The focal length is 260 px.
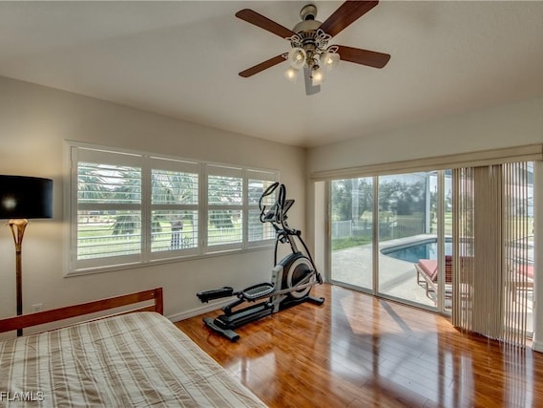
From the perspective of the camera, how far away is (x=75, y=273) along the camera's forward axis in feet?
8.67

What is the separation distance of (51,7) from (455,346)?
4142 millimetres

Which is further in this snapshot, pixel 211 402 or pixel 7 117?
pixel 7 117

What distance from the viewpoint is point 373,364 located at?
2.27 m

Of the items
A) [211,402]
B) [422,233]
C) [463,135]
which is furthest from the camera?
[422,233]

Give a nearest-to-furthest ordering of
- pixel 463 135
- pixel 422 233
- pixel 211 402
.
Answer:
pixel 211 402, pixel 463 135, pixel 422 233

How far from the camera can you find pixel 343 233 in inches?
180

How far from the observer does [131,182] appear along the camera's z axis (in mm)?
2973

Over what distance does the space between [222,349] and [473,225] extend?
3022 millimetres

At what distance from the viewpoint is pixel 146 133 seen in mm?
3089

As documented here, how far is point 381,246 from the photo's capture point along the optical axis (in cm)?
397

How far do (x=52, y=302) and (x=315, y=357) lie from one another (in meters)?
2.53

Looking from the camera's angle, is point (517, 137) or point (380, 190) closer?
point (517, 137)

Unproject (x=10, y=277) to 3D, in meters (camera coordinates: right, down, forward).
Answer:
(-2.26, 0.64, 2.37)

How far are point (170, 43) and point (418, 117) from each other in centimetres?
281

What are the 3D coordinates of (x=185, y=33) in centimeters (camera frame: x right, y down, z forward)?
(-56, -112, 174)

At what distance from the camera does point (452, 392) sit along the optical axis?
75.1 inches

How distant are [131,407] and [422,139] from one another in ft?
12.3

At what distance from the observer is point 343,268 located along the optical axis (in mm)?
4556

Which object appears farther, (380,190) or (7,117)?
(380,190)

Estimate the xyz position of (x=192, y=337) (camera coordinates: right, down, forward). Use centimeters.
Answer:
(-84, 143, 283)

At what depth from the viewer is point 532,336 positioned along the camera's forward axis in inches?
103

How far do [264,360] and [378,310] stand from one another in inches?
72.8
